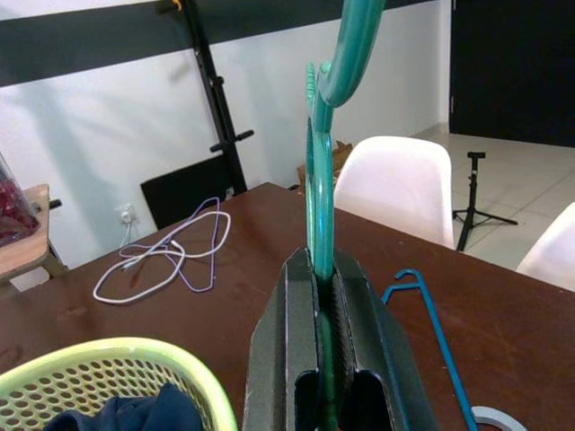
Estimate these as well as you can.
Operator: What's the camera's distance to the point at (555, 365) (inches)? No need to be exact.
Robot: 13 inches from the camera.
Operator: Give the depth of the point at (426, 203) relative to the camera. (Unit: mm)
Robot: That's 673 millimeters.
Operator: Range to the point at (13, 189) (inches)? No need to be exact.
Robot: It's about 35 inches away.
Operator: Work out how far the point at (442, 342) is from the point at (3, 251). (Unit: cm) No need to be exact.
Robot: Close to 93 centimeters.
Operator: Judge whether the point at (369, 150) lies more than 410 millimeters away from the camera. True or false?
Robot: true
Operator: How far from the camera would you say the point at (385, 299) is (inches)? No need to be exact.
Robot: Its depth is about 18 inches.
